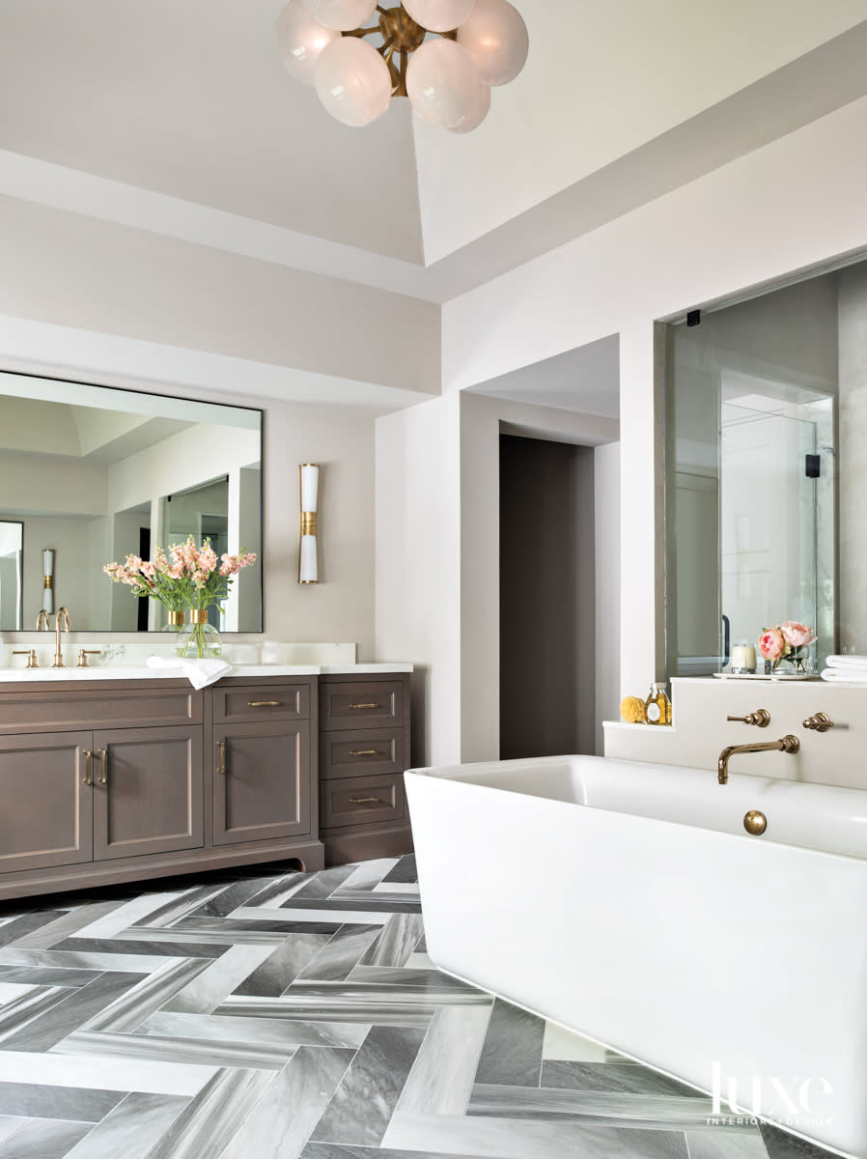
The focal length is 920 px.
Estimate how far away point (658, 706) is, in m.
3.211
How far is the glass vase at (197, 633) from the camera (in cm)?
406.2
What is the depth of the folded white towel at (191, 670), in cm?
370.7
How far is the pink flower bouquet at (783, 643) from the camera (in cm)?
291.4
